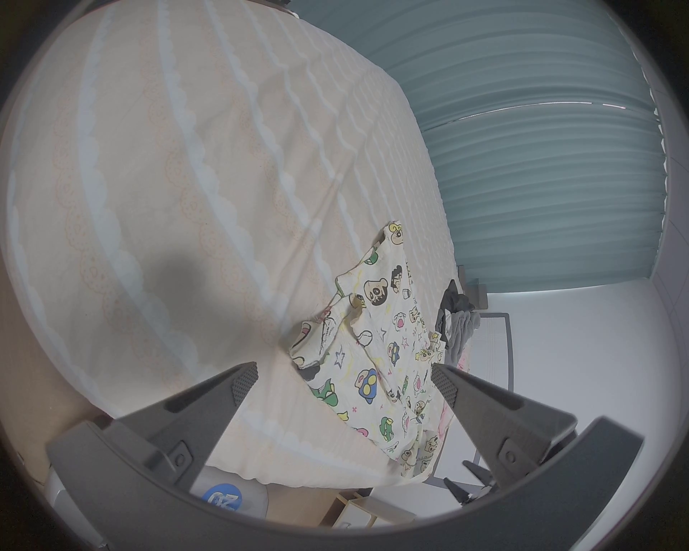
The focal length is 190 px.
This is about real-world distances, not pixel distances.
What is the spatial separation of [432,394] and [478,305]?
1548 mm

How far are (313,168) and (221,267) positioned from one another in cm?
15.5

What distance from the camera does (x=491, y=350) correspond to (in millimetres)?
1192

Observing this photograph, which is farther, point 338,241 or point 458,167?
point 458,167

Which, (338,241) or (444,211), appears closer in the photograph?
(338,241)

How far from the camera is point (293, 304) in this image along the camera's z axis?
167mm

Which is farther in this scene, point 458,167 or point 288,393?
point 458,167

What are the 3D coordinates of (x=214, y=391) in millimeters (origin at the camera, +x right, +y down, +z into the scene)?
(-51, 46, 56)

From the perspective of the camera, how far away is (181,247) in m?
0.097

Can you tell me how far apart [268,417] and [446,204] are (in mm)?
1690

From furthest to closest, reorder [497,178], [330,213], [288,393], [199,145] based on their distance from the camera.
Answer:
[497,178] → [330,213] → [288,393] → [199,145]

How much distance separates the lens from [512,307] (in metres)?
1.387

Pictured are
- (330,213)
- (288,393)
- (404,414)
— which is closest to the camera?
(288,393)

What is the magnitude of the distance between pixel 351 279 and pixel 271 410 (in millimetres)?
168

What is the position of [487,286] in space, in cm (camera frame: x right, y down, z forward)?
(153.1, 11.6, 168.0)

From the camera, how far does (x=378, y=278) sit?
0.899 feet

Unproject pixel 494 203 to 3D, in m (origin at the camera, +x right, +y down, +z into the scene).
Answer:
(1.175, -0.565, 1.145)

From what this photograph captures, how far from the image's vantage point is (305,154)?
0.190 metres

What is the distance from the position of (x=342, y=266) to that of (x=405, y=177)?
16.76 inches

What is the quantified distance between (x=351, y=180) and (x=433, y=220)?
0.636m

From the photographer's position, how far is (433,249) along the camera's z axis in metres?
0.676

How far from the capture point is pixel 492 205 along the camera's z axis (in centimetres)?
116.2

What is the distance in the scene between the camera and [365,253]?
10.81 inches
